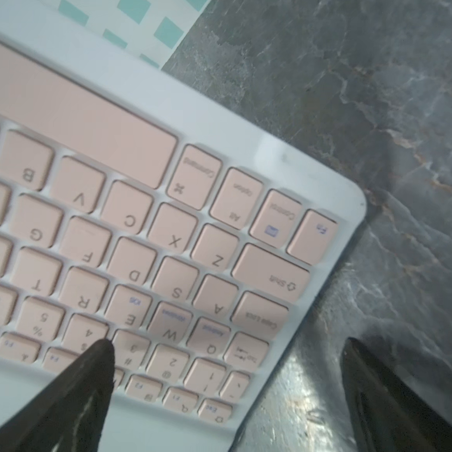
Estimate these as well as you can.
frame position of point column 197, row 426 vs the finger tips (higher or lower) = lower
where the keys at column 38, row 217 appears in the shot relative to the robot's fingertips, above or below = above
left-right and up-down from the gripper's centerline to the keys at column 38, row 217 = left: 68 mm / up: 44 mm
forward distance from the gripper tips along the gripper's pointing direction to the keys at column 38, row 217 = 19 mm
